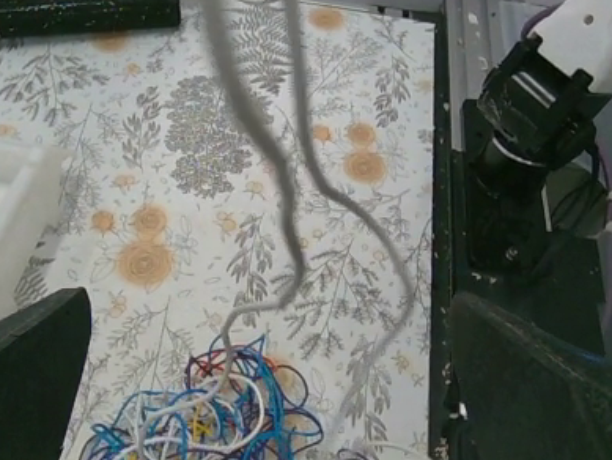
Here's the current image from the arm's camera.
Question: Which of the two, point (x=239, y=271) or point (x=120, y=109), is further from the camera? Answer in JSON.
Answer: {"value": "point (x=120, y=109)"}

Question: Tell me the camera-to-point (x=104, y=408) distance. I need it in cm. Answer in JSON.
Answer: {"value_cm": 42.8}

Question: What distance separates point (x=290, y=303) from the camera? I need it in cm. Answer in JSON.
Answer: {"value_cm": 49.2}

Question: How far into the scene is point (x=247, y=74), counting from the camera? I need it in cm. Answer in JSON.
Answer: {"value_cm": 65.1}

